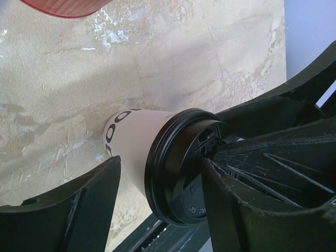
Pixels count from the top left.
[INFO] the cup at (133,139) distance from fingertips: 3.1 centimeters.
